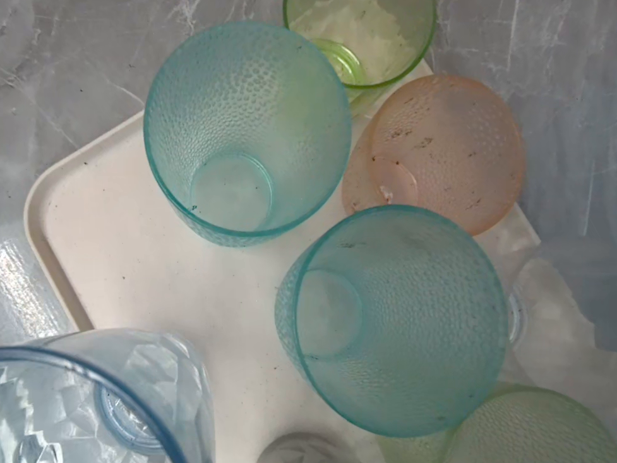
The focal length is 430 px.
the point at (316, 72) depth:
17.6 centimetres
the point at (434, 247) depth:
17.4 centimetres
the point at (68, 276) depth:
24.1 centimetres
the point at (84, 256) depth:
24.5 centimetres
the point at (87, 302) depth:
24.1 centimetres
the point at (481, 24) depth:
33.4 centimetres
